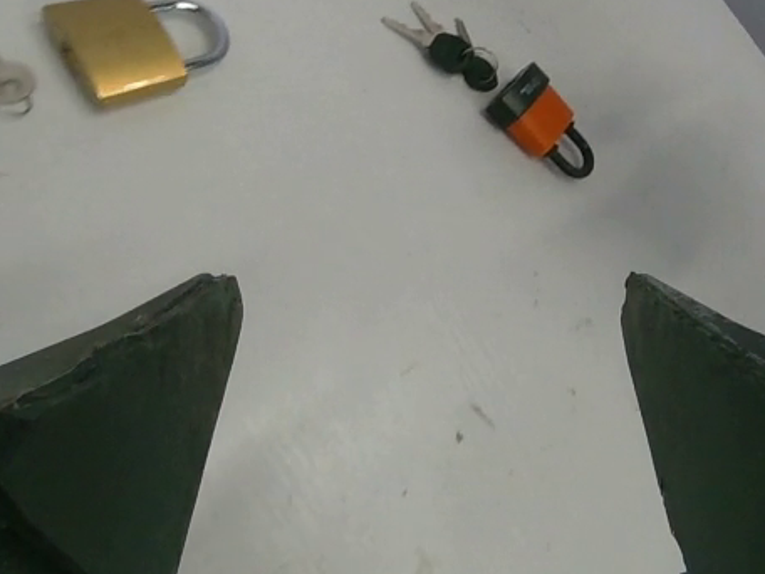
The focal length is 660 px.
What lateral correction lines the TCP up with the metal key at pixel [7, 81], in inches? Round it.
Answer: 7 inches left
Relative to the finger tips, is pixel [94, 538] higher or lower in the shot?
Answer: lower
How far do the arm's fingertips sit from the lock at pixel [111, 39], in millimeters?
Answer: ~197 millimeters
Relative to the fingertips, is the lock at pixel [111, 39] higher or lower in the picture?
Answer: higher
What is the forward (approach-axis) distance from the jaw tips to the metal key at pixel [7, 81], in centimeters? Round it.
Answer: ~12 centimeters
